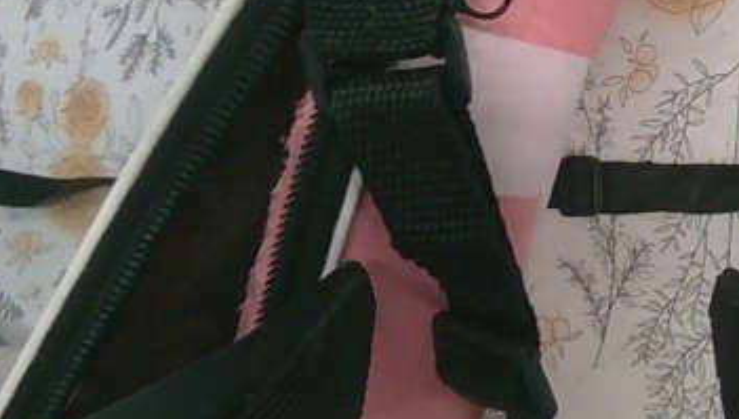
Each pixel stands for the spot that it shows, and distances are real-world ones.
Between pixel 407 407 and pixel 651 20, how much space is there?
0.741 ft

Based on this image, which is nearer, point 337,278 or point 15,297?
point 337,278

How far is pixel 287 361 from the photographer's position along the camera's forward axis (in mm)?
106

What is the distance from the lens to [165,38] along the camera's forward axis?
1.495 ft

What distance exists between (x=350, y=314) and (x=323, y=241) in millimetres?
19

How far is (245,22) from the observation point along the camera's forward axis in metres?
0.141

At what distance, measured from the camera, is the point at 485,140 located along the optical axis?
0.510 ft

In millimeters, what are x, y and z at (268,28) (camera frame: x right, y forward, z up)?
(-14, 140, 27)

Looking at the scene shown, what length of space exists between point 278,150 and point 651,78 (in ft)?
0.744

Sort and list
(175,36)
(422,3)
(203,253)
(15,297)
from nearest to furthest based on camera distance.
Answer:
(422,3) < (203,253) < (175,36) < (15,297)

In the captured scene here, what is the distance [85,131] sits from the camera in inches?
18.95

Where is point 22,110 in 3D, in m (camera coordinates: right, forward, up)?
(-0.172, 0.504, 0.051)

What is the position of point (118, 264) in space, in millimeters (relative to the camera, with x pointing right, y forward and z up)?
(-36, 147, -8)

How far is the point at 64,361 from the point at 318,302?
0.141 ft

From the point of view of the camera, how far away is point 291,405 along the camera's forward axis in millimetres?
106

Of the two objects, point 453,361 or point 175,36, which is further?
point 175,36

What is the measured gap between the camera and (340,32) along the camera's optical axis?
0.132 meters

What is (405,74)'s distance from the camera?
0.130m

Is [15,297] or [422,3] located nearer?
[422,3]

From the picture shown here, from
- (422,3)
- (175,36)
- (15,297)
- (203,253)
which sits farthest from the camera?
(15,297)

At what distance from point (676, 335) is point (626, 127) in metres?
0.082

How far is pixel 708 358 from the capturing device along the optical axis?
12.71 inches

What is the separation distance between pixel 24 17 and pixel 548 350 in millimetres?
325
